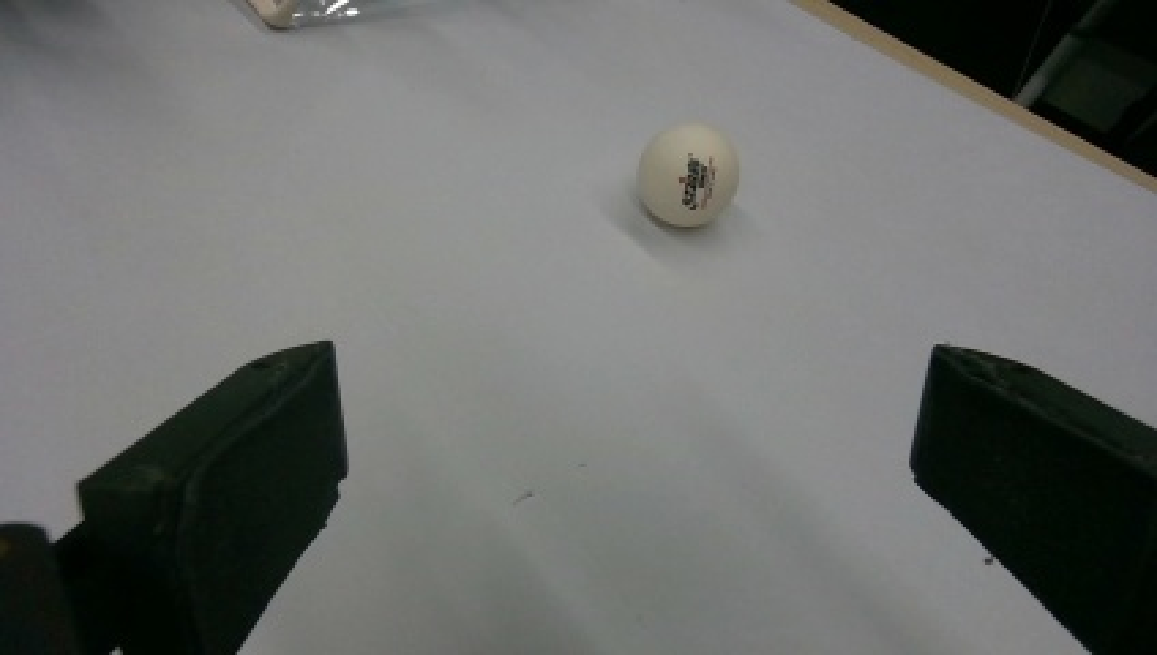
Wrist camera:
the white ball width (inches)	1.5
